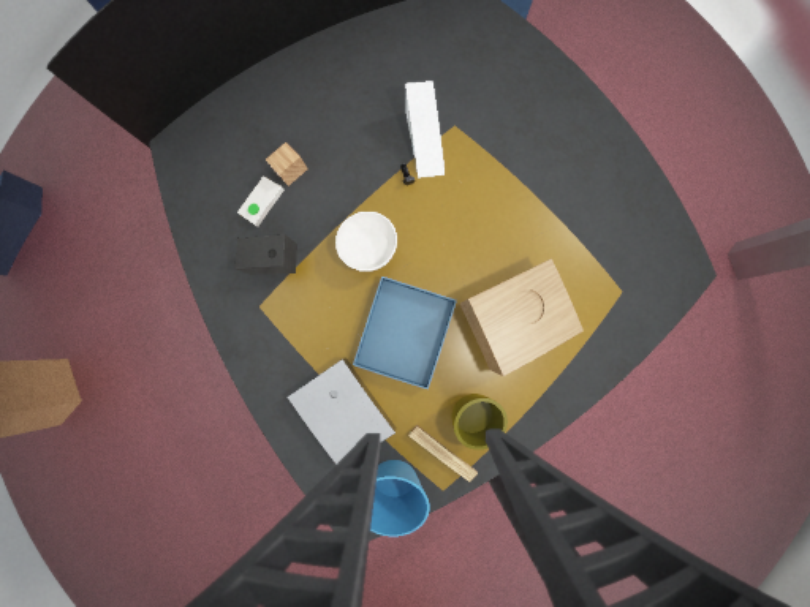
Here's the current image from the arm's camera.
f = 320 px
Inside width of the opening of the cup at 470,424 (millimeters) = 60 mm
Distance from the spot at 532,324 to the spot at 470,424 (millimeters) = 165 mm
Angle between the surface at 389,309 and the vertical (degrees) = 90°
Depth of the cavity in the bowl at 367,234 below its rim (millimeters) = 28 mm
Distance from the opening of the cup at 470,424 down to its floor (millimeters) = 48 mm
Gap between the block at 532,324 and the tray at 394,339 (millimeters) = 7 mm
